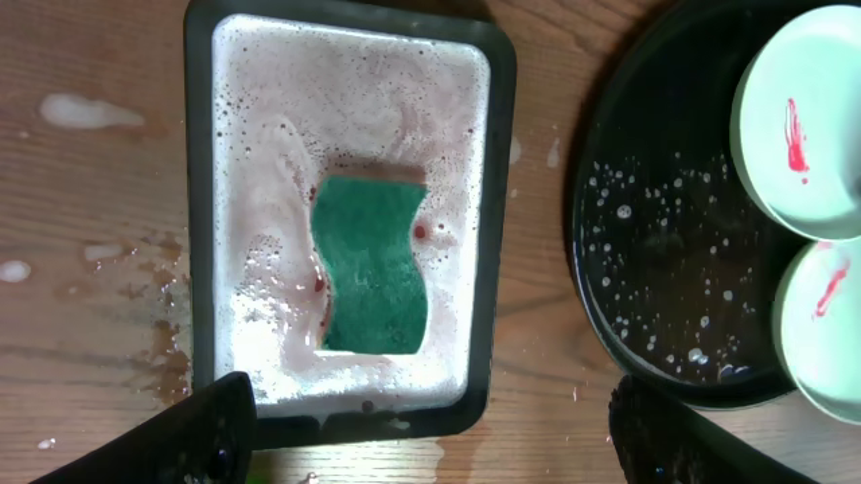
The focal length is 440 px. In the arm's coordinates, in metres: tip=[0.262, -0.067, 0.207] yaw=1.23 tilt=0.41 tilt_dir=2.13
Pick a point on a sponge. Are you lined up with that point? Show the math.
Sponge: pixel (373, 262)
Where the gripper would land: (355, 255)
Offset right in the picture ≈ 0.011 m
Offset up in the picture ≈ -0.005 m
Picture right, in the arm's axes = (cos(yaw), sin(yaw)) = (cos(1.23), sin(1.23)) = (0.334, 0.942)
Picture up, in the arm's axes = (-sin(yaw), cos(yaw)) = (-0.942, 0.334)
Move = offset right * picture right + offset up * picture up = 0.011 * (0.334, 0.942) + (-0.005) * (-0.942, 0.334) = (0.008, 0.009) m
Goal = tip + move = (0.262, -0.067) + (0.008, 0.009) = (0.270, -0.058) m
Distance to move = sqrt(0.008^2 + 0.009^2) = 0.012 m
Lined up (within 0.02 m)? 0.012 < 0.02, so yes
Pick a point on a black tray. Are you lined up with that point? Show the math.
Black tray: pixel (659, 256)
Where the gripper would land: (355, 255)
Offset right in the picture ≈ 0.249 m
Offset up in the picture ≈ -0.011 m
Picture right, in the arm's axes = (cos(yaw), sin(yaw)) = (cos(1.23), sin(1.23)) = (0.334, 0.942)
Picture up, in the arm's axes = (-sin(yaw), cos(yaw)) = (-0.942, 0.334)
Move = offset right * picture right + offset up * picture up = 0.249 * (0.334, 0.942) + (-0.011) * (-0.942, 0.334) = (0.094, 0.231) m
Goal = tip + move = (0.262, -0.067) + (0.094, 0.231) = (0.356, 0.164) m
Distance to move = sqrt(0.094^2 + 0.231^2) = 0.249 m
Lined up (within 0.02 m)? 0.249 >= 0.02, so no
